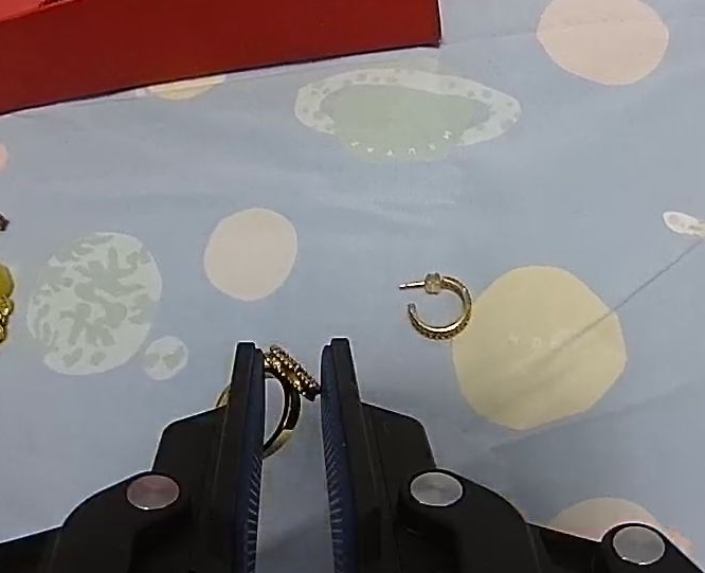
more distant: point (x=185, y=555) or point (x=600, y=137) = point (x=600, y=137)
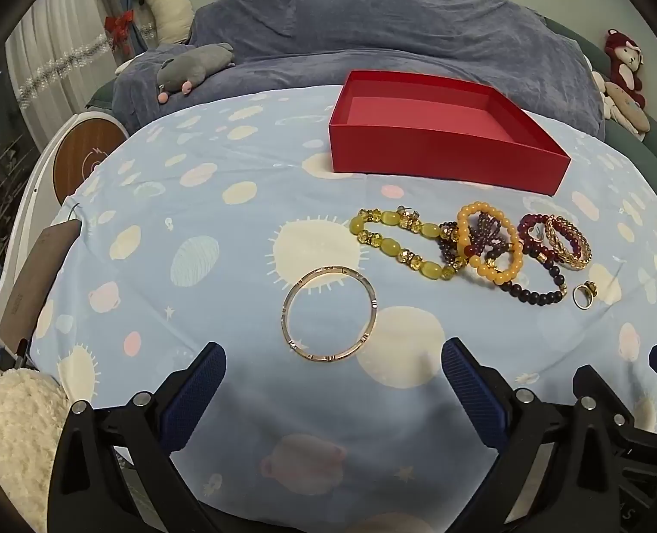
more distant: point (x=279, y=399) or point (x=307, y=44) = point (x=307, y=44)
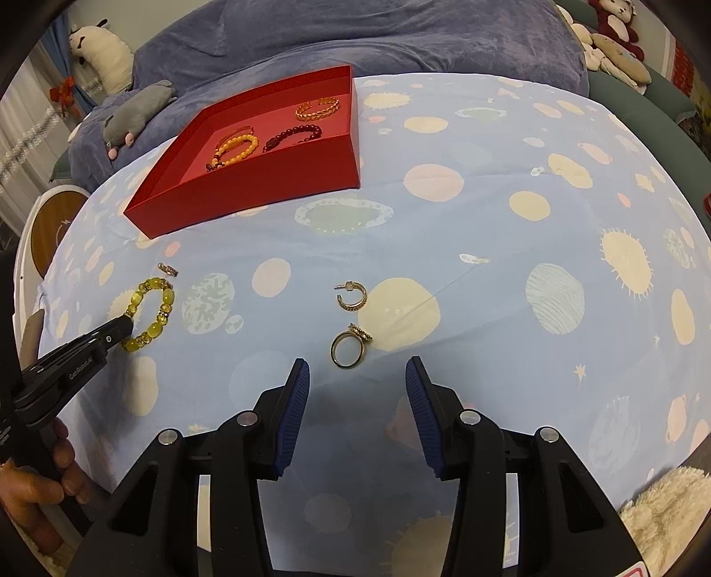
more distant: point (x=156, y=349) or point (x=572, y=256) = point (x=156, y=349)
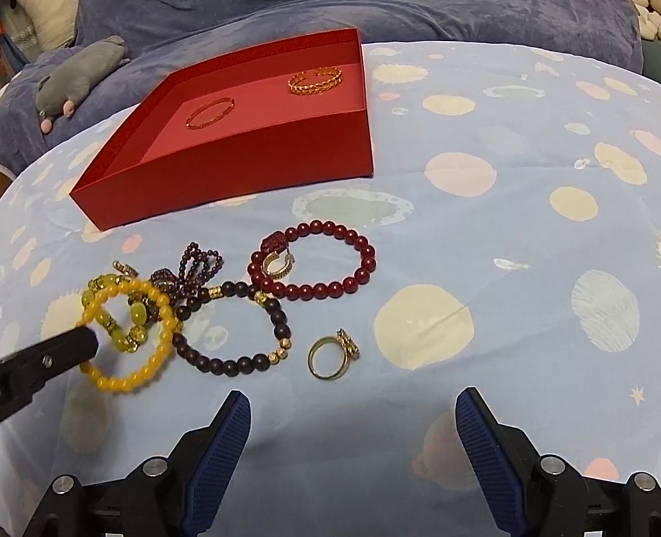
more distant: point (x=246, y=30) or point (x=87, y=169) = point (x=246, y=30)
